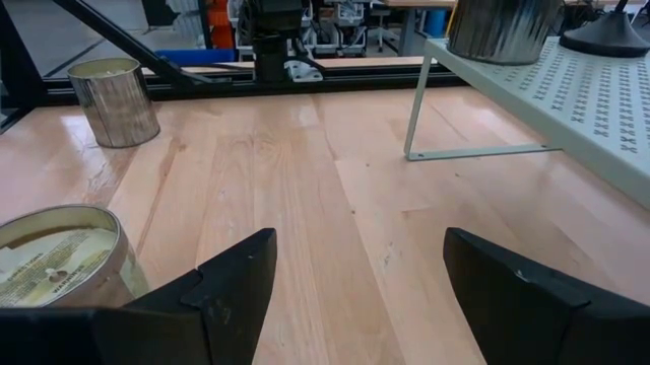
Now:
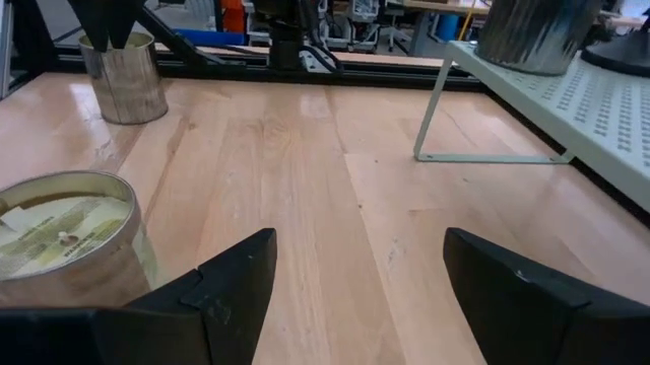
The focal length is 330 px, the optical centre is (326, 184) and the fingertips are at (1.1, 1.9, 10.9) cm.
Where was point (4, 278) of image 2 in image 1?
out of view
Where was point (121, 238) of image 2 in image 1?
[107, 269]
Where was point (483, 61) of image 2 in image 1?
[458, 56]
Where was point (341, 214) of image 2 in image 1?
[335, 222]
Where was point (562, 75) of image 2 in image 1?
[538, 63]
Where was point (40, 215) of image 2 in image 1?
[28, 253]
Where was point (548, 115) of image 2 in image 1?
[525, 105]
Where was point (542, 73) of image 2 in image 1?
[516, 63]
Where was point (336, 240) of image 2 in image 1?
[331, 249]
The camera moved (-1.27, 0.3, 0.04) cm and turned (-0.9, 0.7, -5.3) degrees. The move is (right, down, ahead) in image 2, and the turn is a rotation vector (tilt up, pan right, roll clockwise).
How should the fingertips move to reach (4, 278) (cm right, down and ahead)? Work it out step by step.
Match in image 1: out of view, so can't triangulate
Depth by eye ≈ 13.1 cm
Right of the camera = (x - centre x) · depth / focal length = (4 - 326) · 13.1 / 330 = -12.8 cm
Down from the camera = (y - centre y) · depth / focal length = (278 - 184) · 13.1 / 330 = 3.7 cm
Offset = (right, down, depth) - fingertips = (-12.8, 3.7, 13.1) - (1.1, 1.9, 10.9) = (-13.9, 1.8, 2.2) cm
Would the fingertips close on that exact spot? no
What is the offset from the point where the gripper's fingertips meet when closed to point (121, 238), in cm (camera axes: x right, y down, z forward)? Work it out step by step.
Match in image 1: (107, 269)
Lens distortion: small
Without the rotation = (107, 269) rotated by (0.9, -0.7, 5.3) degrees = (95, 243)
Parallax in x = 95 - 121 = -26 px
Pixels from centre = 95 - 326 = -231 px
Depth = (focal length · move right - pixels from centre · move ahead) / parallax = (330 · (-1.27) - (-231) · 0.04) / (-26) = (-419.1 - (-9.24)) / (-26) = -409.86 / (-26) = 15.8 cm
Right of the camera = (x - centre x) · depth / focal length = (121 - 326) · 15.8 / 330 = -9.8 cm
Down from the camera = (y - centre y) · depth / focal length = (238 - 184) · 15.8 / 330 = 2.6 cm
Offset = (right, down, depth) - fingertips = (-9.8, 2.6, 15.8) - (1.1, 1.9, 10.9) = (-10.9, 0.7, 4.9) cm
Would the fingertips close on that exact spot? no
